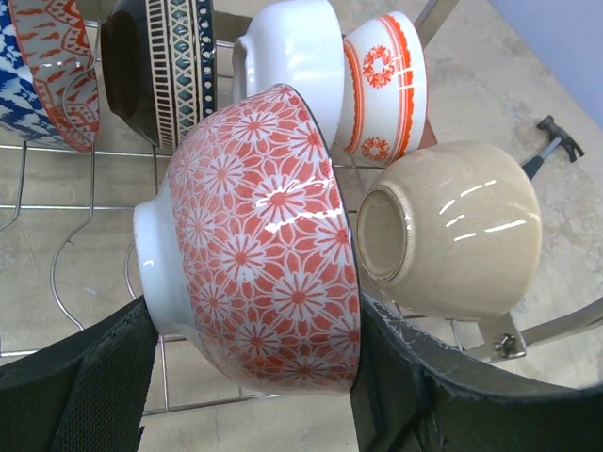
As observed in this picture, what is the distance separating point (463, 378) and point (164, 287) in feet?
0.265

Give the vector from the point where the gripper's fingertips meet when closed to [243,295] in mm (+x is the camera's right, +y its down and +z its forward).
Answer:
(1, -9, -46)

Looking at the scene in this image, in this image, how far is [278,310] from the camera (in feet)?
0.332

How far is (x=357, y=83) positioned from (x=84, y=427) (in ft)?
0.813

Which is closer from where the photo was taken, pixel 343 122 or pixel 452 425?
pixel 452 425

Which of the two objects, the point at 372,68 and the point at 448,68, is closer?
the point at 372,68

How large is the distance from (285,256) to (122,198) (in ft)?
0.762

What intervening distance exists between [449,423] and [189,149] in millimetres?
93

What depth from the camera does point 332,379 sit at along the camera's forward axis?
0.115 meters

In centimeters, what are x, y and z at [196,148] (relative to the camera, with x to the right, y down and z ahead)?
(-3.0, -2.2, 11.5)

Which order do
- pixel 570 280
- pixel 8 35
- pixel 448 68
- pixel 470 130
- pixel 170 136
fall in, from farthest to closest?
pixel 448 68
pixel 470 130
pixel 570 280
pixel 170 136
pixel 8 35

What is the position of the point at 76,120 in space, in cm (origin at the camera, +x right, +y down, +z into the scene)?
(-15.1, -7.1, 26.3)

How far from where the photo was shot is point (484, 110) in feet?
1.688

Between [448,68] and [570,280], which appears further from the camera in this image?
[448,68]

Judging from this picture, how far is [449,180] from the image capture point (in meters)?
0.222

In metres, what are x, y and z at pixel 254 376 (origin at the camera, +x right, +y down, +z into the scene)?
(-0.013, 0.043, 0.114)

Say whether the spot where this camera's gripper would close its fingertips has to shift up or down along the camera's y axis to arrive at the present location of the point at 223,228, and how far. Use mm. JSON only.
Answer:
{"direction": "up", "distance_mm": 26}

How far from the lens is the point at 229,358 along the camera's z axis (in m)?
0.112

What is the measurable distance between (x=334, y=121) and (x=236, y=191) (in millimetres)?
159

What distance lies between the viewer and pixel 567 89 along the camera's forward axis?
62.0cm

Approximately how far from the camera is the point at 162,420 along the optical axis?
9.20 inches

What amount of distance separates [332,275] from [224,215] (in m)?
0.031

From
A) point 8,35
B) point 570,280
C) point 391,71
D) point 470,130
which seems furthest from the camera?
point 470,130

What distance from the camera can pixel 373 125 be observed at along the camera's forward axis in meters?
0.275

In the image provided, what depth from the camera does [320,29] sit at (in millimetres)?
235

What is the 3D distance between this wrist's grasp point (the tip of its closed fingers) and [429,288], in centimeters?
11.4

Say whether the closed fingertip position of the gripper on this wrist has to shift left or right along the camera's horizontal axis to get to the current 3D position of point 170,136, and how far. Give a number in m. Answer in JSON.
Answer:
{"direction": "left", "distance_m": 0.060}
